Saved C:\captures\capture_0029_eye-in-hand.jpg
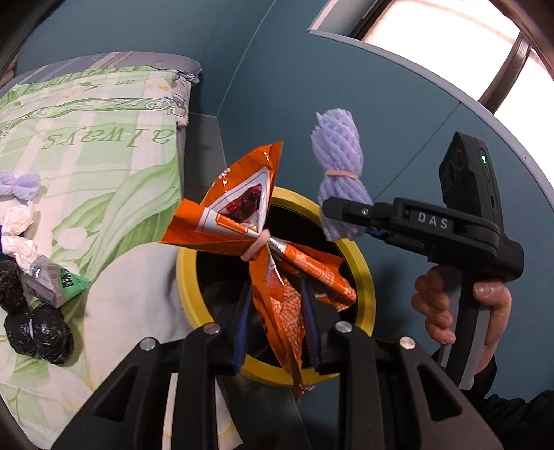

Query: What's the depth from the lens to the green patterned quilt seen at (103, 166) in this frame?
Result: That's 270mm.
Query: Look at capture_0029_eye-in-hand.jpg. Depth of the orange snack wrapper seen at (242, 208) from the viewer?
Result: Approximately 120mm.
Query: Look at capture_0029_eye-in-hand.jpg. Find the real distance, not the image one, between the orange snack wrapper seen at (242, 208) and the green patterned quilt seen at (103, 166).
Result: roughly 342mm
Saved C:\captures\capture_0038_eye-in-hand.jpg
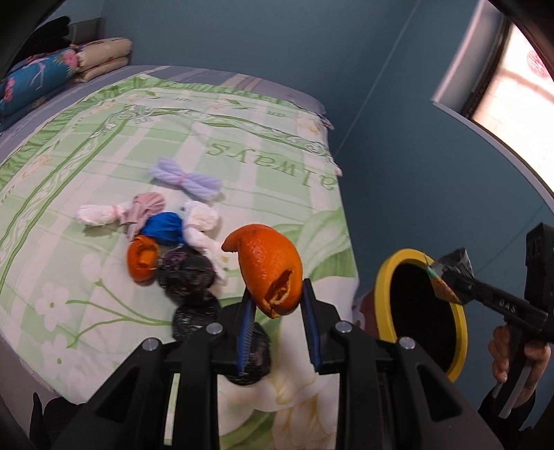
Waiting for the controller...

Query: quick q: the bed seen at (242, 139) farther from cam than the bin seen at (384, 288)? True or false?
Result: True.
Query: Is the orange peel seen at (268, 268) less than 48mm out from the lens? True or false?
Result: False.
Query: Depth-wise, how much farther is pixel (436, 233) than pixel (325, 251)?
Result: Pixel (436, 233) sits 162mm further back.
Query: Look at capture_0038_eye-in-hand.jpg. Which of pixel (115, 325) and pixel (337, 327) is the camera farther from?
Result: That's pixel (115, 325).
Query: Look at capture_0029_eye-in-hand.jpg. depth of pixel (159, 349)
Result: Close to 63mm.
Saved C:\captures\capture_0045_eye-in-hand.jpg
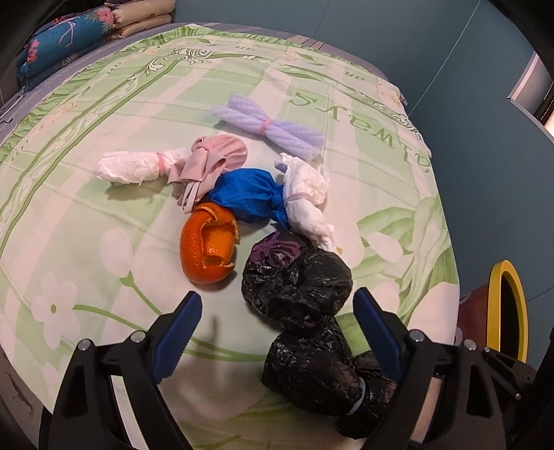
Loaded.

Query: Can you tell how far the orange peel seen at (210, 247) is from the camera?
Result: Its depth is about 147mm.
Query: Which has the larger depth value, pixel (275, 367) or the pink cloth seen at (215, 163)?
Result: The pink cloth seen at (215, 163) is deeper.
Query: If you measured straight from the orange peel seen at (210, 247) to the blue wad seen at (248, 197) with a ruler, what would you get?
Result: Roughly 48mm.
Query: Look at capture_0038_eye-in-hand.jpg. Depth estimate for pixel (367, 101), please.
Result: It's about 1273mm away.
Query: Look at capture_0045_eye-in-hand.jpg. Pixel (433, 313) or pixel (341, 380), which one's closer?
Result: Pixel (341, 380), it seems.
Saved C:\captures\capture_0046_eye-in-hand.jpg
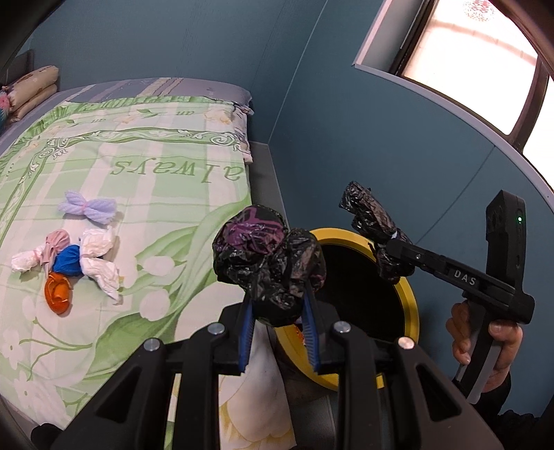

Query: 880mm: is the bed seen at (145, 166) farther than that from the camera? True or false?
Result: False.
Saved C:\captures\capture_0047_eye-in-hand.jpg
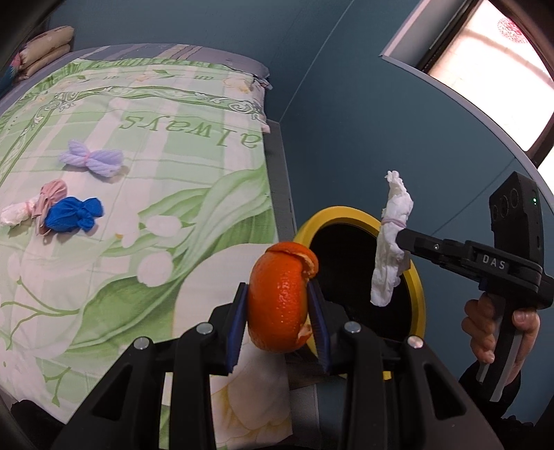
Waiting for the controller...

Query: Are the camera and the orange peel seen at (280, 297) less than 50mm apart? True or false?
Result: False.
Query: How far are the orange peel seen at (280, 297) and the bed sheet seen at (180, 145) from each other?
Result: About 386mm.
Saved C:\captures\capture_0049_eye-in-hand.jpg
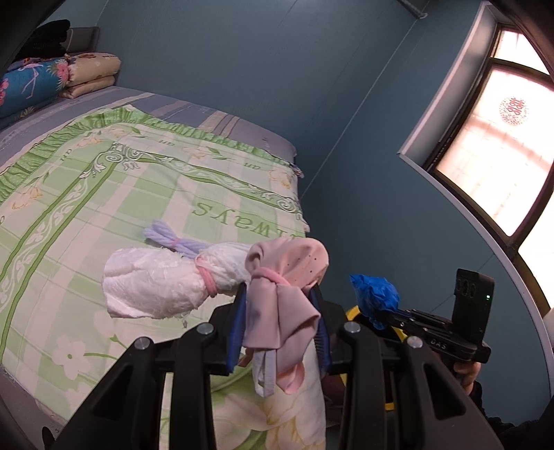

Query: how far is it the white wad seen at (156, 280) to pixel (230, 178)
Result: Roughly 650mm in a straight line.
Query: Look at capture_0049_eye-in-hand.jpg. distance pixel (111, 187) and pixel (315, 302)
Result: Somewhere around 604mm.
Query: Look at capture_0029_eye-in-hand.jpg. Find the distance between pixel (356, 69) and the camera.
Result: Its depth is about 392mm.
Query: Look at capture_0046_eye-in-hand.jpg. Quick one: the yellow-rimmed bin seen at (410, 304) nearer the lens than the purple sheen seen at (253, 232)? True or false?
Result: False.
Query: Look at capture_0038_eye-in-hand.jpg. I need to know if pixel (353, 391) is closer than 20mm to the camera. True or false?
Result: False.
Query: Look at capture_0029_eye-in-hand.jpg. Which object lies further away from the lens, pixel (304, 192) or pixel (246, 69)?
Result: Probably pixel (246, 69).
